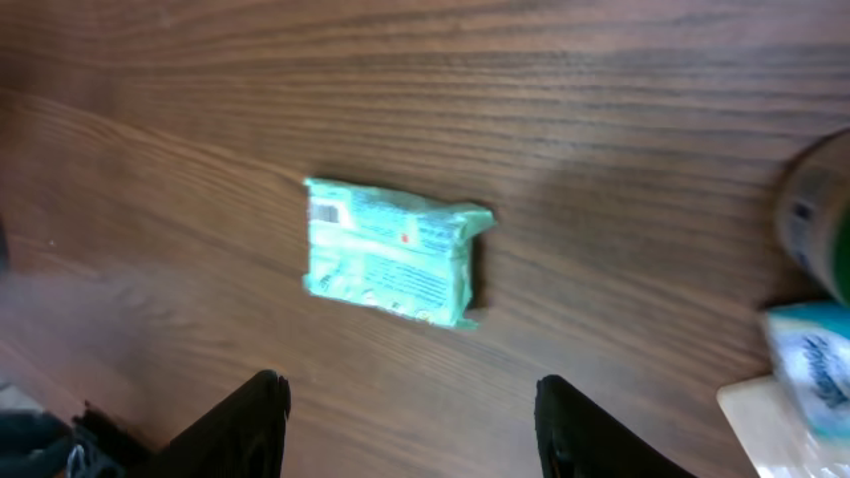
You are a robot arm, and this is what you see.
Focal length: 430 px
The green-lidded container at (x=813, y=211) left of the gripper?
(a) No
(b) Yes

(a)

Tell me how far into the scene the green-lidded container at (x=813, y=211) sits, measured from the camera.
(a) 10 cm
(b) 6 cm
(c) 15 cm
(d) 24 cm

(c)

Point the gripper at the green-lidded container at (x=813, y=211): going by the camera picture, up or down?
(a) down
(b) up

(b)

